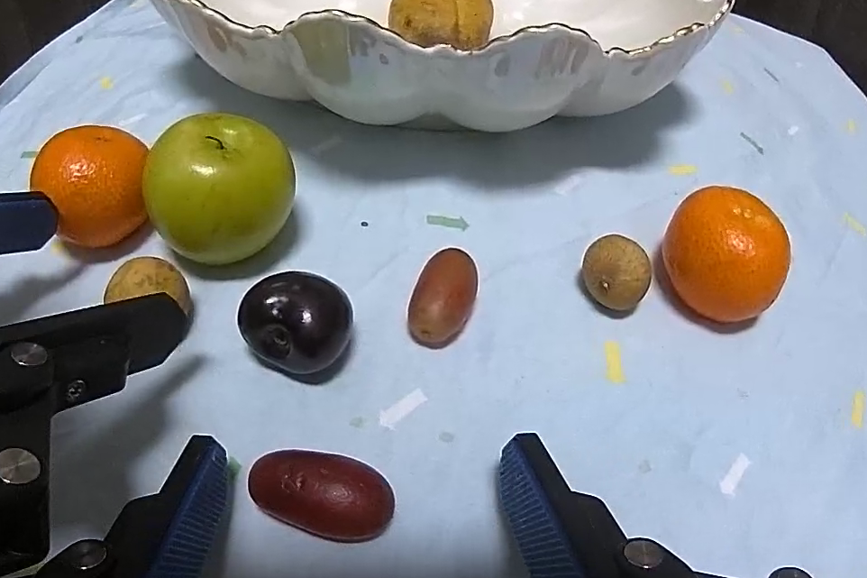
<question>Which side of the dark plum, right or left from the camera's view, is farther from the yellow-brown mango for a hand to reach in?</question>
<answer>left</answer>
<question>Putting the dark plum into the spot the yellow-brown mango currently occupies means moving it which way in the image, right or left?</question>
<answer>right</answer>
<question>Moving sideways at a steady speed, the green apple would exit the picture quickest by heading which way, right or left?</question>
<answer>left</answer>
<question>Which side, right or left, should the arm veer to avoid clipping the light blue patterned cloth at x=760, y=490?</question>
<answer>left</answer>
